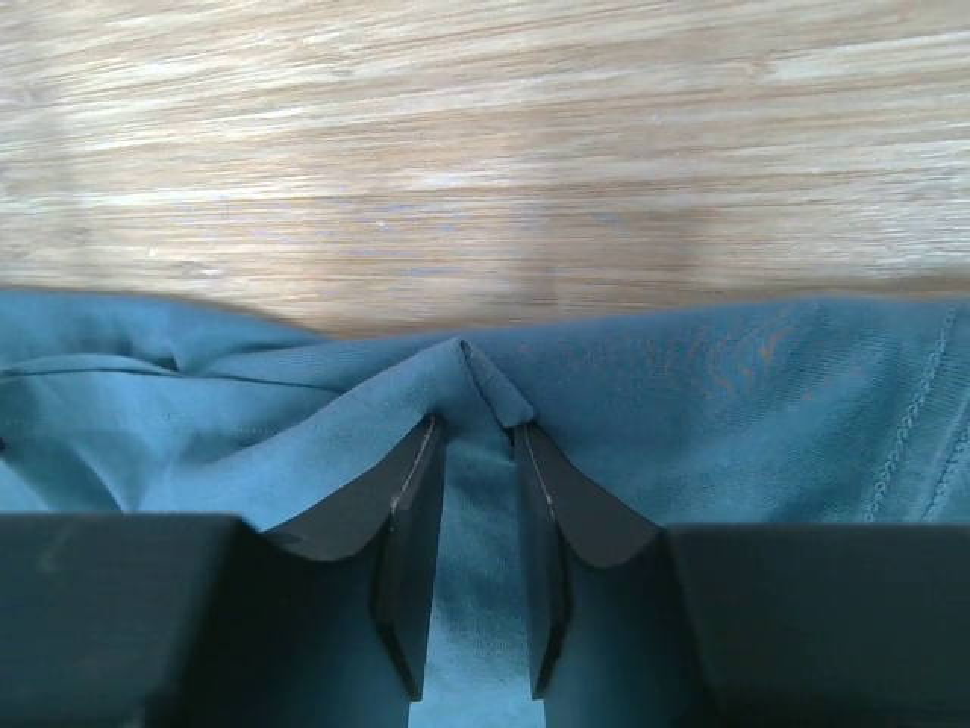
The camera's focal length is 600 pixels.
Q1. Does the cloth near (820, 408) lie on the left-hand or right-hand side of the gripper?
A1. right

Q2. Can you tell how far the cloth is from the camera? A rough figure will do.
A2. 12 centimetres

